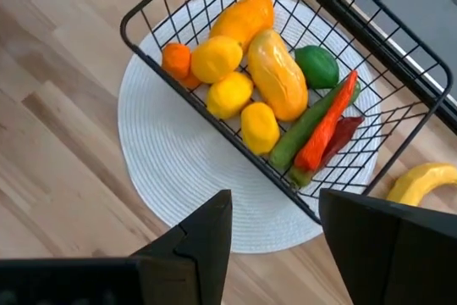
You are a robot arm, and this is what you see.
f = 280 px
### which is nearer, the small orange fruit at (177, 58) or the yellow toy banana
the small orange fruit

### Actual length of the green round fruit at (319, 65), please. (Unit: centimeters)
6.4 cm

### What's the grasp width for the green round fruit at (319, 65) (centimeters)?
4.6 cm

